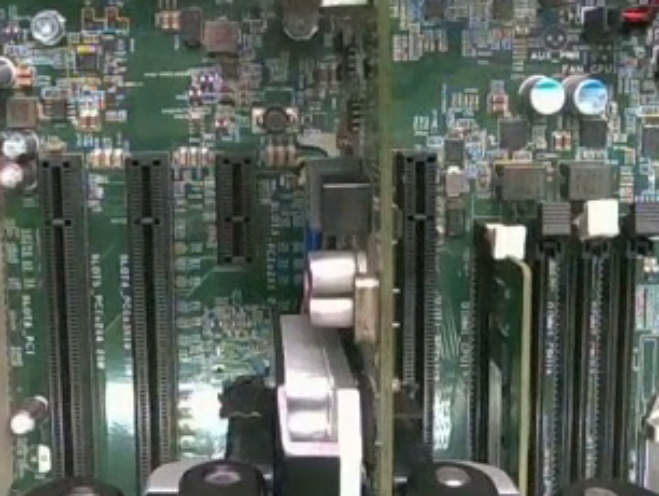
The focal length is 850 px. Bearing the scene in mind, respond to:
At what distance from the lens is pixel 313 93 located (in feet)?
0.645

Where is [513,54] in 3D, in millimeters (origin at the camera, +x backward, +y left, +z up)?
(-197, -43, 45)

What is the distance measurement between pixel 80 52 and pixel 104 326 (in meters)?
0.066

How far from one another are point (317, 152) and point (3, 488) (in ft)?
0.357

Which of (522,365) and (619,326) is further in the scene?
(619,326)

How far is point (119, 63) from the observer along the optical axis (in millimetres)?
192

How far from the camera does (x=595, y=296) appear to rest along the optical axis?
0.208 meters

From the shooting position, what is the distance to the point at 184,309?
204mm

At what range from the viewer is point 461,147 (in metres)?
0.201

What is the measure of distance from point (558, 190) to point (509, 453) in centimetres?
6.3

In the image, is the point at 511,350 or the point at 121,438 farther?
the point at 121,438

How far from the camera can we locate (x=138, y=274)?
20.2cm

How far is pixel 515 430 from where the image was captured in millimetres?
197

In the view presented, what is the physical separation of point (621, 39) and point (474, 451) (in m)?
0.104

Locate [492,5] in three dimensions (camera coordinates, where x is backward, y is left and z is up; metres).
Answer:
(-0.195, -0.038, 0.056)

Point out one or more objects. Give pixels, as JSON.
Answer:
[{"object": "gpu", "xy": [384, 167]}]

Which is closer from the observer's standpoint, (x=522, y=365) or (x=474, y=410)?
(x=522, y=365)

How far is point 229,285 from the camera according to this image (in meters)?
0.204
